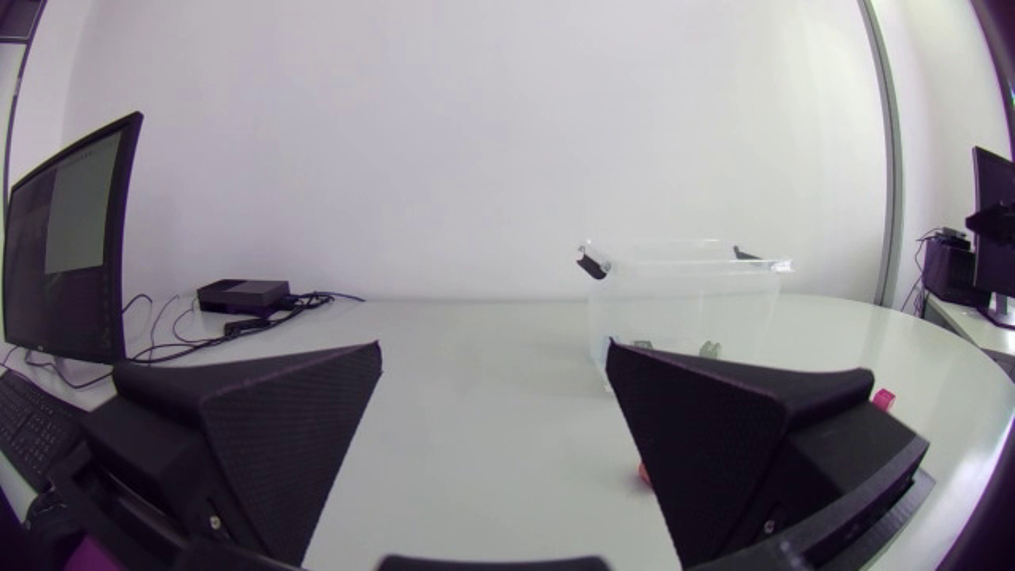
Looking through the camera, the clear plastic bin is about 14.5 inches away.
